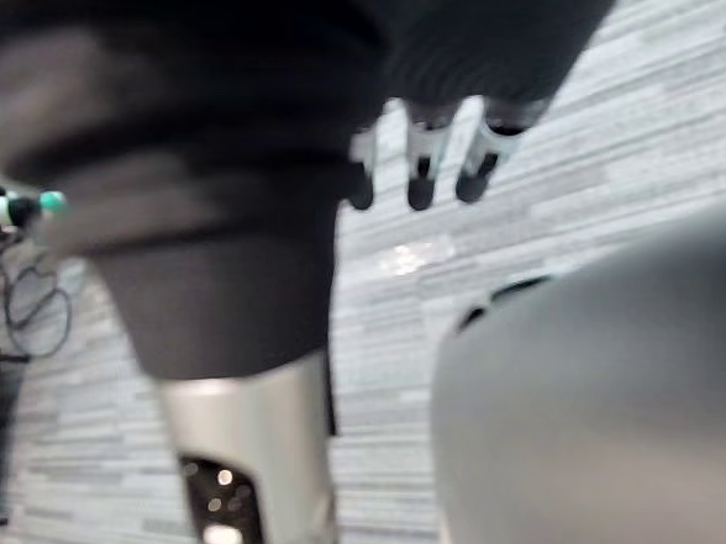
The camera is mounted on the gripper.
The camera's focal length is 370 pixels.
The actual distance between the spot at (534, 329) and the spot at (178, 537) is close to 94 cm.
In the real scene, the spot at (716, 318) and the spot at (696, 100) are separated by 70 cm, point to point.
The Euclidean distance from the spot at (484, 82) to the spot at (488, 471) measures 11 cm.
Comparing the spot at (534, 329) with the spot at (353, 389), the nearer to the camera is the spot at (534, 329).
The spot at (696, 100) has a depth from the camera of 56 cm.
